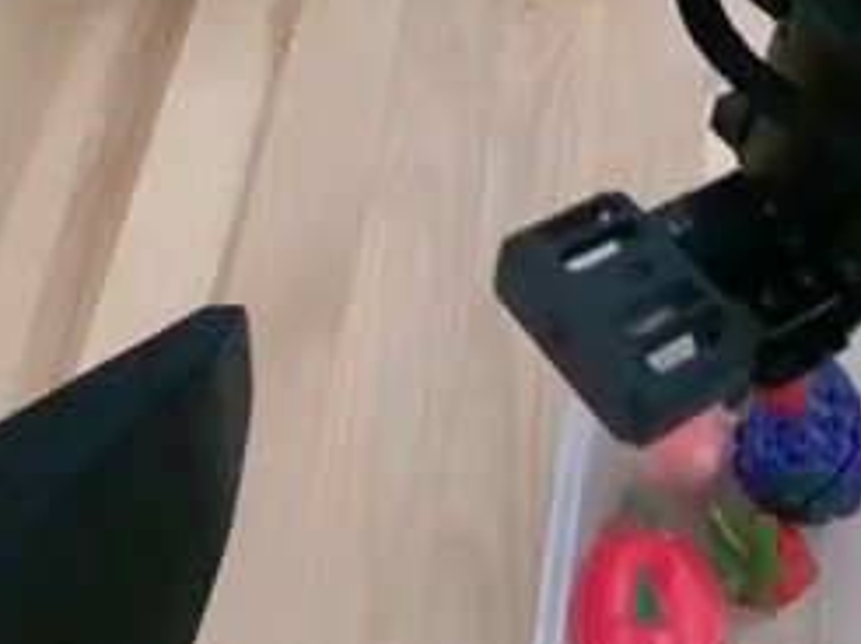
**Question:** If the two vertical halves of the frame changed places, would the small strawberry at (761, 551) be found to the right of the centre line?
Options: yes | no
**Answer:** no

**Question:** If this photo were rotated 360 degrees, which side would the small strawberry at (761, 551) be on, right or left?
Options: left | right
**Answer:** right

**Question:** Which way should I slide the picture under the crop box to centre the red fruit at (645, 607), right or left?
Options: right | left
**Answer:** left

